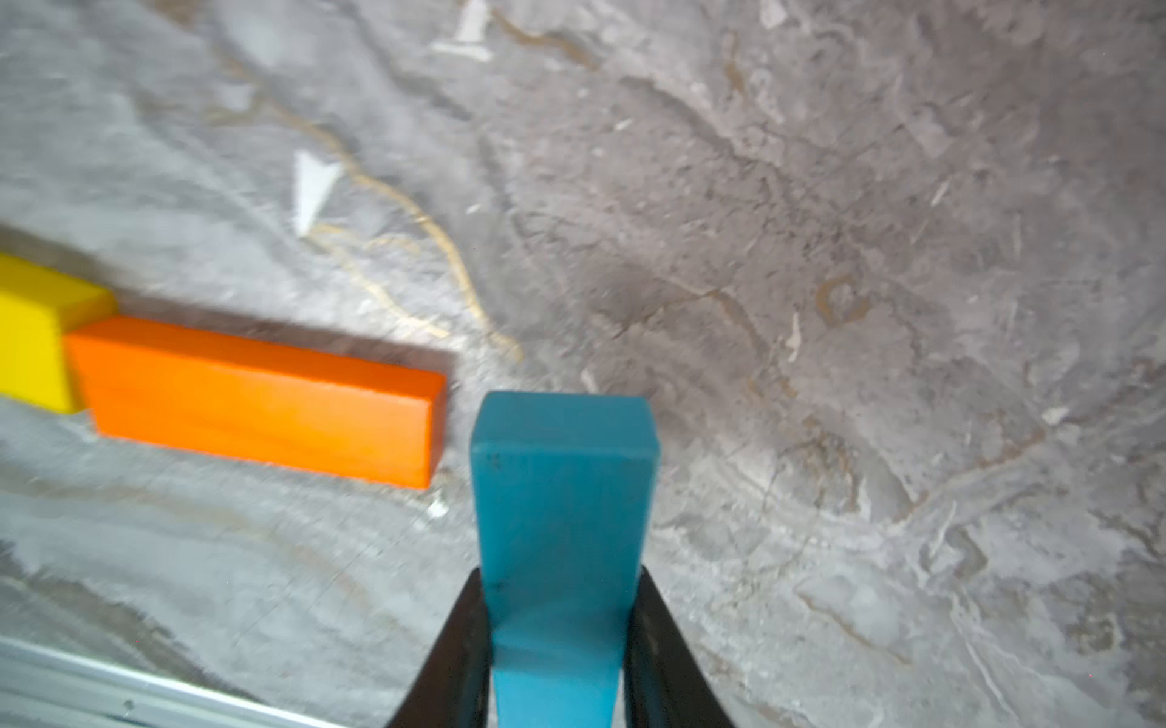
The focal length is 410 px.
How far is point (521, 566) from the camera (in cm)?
7.6
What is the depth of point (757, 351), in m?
0.109
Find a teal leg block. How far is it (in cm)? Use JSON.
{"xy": [565, 453], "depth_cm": 6.4}
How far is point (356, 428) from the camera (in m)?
0.106
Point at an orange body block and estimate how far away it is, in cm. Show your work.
Position in the image: (180, 387)
Endpoints: (242, 457), (263, 342)
Span in pixels = sqrt((263 - 242)^2 + (457 - 342)^2) = 117 px
Physical span ≈ 3.0 cm
Distance from the camera = focal length * physical span / span in pixels = 410 * 3.0 / 117 = 10.5 cm
